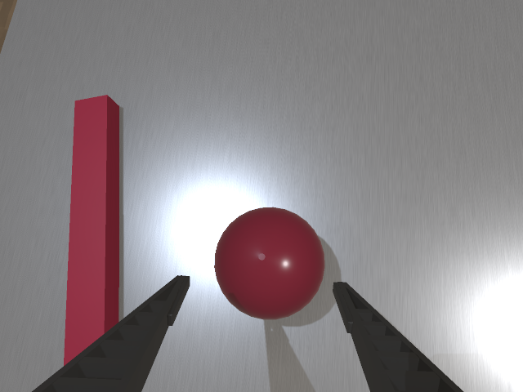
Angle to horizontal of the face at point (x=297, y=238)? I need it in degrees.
38°.
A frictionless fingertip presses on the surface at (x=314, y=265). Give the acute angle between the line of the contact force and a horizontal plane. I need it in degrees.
34°.
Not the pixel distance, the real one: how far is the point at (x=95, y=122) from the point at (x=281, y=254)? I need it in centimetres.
19.2 cm.
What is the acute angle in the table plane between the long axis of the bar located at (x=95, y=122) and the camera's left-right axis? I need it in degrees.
83°.
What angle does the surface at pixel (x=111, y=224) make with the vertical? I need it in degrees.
0°.
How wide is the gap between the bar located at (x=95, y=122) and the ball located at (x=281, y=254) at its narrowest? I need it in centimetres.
8.4 cm.
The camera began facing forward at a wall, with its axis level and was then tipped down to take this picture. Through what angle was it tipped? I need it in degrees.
73°.
